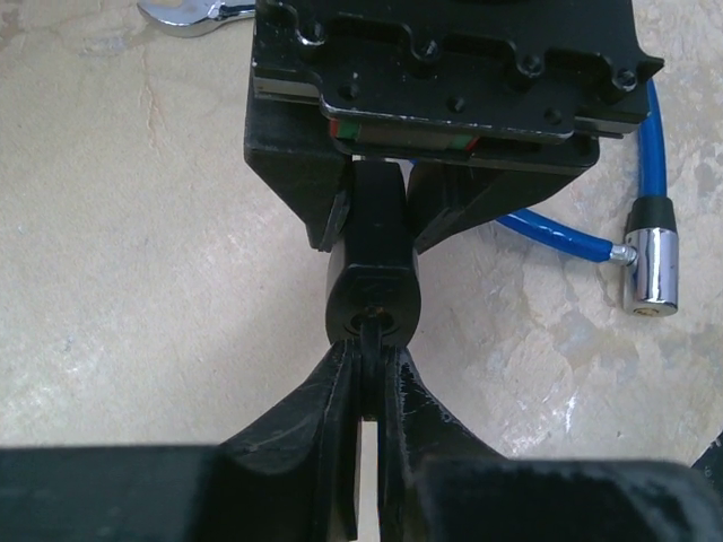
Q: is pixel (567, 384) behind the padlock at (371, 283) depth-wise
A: yes
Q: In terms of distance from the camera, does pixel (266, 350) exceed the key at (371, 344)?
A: yes
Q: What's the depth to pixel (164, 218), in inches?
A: 9.5 in
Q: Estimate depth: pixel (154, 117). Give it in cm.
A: 25.2 cm
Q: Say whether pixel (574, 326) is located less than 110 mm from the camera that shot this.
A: no
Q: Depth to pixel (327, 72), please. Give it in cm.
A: 8.7 cm
